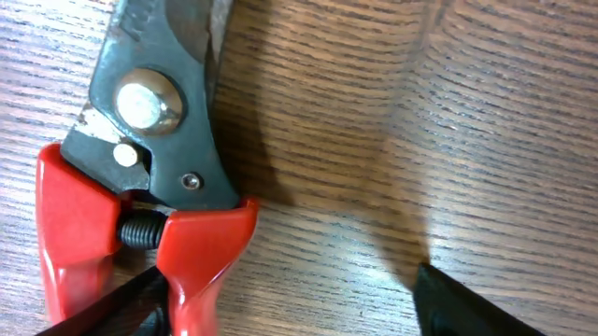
- Lateral offset, tool tip to the pliers at pixel (135, 158)?
- It comes to 3.3 centimetres to the left.
- What is the up/down distance the TCP must travel in the tool frame to align with the pliers at pixel (135, 158)?
- About 4.7 centimetres up.
